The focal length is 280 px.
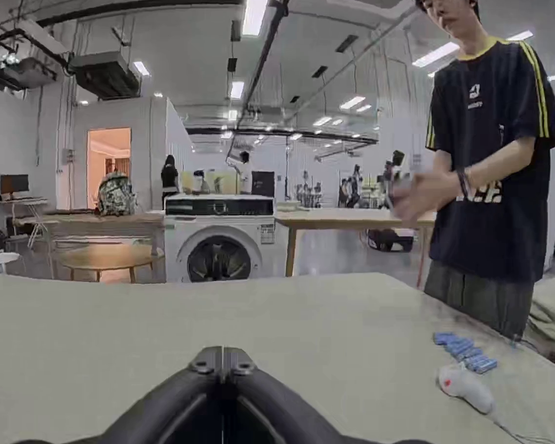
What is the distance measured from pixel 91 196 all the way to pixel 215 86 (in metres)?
4.926

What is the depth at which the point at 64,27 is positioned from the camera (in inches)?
150.69

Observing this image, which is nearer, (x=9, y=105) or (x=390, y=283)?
(x=390, y=283)

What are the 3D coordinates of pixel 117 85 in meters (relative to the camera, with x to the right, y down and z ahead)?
(-3.202, -2.911, 4.653)

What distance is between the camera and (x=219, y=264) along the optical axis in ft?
4.928

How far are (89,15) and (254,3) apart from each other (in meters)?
2.432

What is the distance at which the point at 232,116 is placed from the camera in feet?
26.518

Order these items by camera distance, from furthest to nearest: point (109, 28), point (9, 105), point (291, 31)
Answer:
point (291, 31) → point (109, 28) → point (9, 105)

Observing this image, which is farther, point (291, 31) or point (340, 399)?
point (291, 31)

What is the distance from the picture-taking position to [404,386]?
16.50 inches

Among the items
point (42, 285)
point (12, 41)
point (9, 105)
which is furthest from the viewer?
point (9, 105)

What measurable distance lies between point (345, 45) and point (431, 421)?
8644 millimetres

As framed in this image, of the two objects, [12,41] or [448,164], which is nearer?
[448,164]

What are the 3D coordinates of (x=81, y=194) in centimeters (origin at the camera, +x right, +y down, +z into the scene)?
(-452.6, -69.1, 535.6)

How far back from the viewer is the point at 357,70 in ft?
23.187

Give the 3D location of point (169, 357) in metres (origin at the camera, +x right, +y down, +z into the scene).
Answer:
(-0.204, 0.272, 0.477)

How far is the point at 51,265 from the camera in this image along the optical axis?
1.447 metres

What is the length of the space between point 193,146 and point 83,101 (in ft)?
11.427

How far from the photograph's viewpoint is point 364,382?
1.447ft

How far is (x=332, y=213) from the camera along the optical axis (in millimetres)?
1833

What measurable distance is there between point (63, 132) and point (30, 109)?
1047mm

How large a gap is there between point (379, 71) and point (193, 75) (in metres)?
5.352

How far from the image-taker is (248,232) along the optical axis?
57.28 inches
